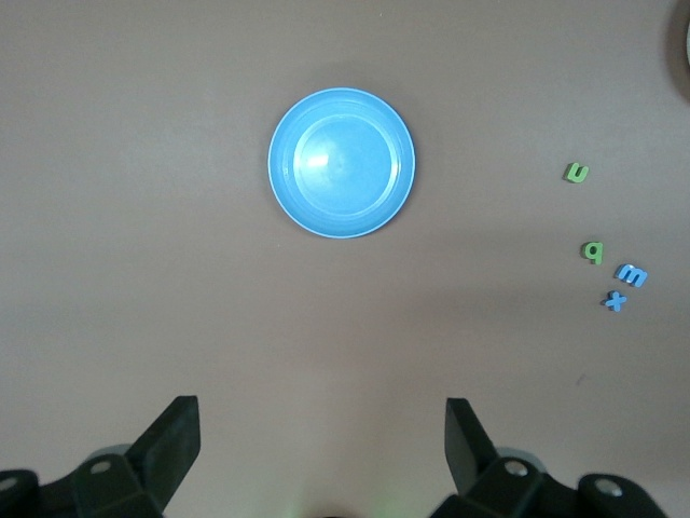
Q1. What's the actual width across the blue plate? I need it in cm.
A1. 19.8 centimetres

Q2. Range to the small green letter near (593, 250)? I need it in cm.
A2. 59.7 centimetres

